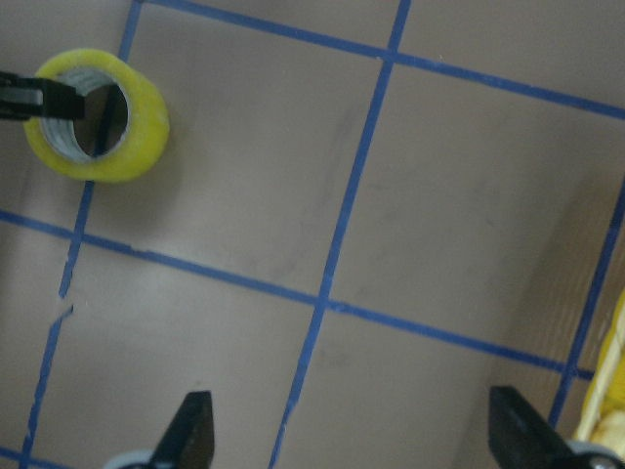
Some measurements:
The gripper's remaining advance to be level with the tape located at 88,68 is 25 cm.
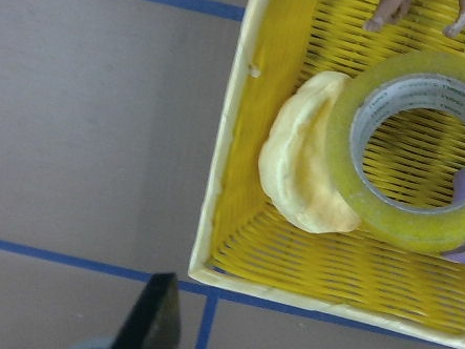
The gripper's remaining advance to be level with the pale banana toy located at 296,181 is 14 cm.
